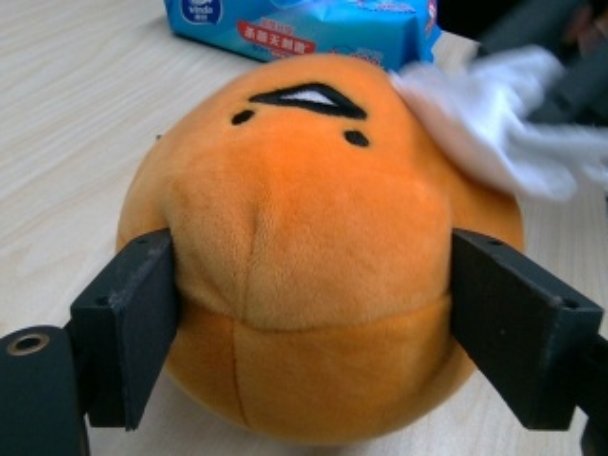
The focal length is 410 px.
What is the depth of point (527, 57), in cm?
10.1
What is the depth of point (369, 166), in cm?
8.3
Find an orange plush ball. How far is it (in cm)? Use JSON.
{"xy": [306, 194], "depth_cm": 8.0}
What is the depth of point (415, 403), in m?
0.087
